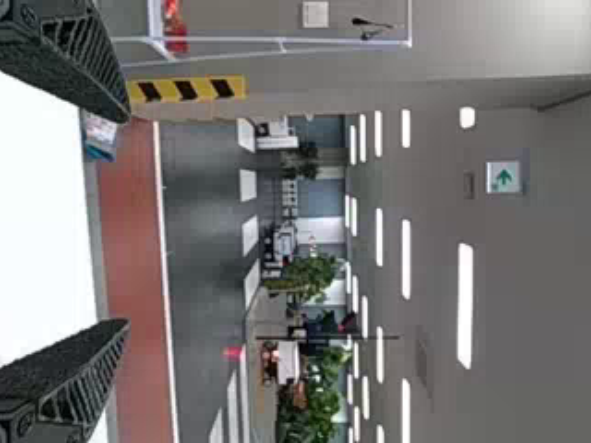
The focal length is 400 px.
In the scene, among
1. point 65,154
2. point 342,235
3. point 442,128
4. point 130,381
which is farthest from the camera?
point 342,235

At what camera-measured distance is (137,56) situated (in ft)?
6.420

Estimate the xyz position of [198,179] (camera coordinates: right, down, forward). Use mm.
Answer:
(-1002, -429, 4110)

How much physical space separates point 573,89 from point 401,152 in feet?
14.857

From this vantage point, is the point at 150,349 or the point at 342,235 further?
the point at 342,235

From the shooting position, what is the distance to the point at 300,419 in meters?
9.708

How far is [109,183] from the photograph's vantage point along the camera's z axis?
2.289m

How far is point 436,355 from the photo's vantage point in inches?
197.52

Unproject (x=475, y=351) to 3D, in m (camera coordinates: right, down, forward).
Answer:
(1.726, 1.251, 3.863)

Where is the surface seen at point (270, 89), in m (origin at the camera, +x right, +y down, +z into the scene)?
(-0.125, -0.660, 1.991)

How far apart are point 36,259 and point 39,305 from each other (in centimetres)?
5.1

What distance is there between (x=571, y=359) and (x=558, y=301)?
1.138 feet

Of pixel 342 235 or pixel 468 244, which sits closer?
pixel 468 244

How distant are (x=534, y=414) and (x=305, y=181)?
33.255 ft

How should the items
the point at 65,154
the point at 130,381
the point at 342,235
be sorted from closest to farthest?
the point at 65,154
the point at 130,381
the point at 342,235

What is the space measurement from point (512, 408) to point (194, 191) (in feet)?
10.968

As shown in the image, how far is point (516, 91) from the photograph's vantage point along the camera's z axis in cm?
219.0

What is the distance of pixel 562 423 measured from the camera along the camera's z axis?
2581 mm

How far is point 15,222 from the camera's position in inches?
15.55

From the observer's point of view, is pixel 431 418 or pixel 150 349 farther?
pixel 431 418

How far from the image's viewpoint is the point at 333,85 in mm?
1971

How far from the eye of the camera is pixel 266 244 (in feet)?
31.785

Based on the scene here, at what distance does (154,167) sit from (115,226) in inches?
27.87
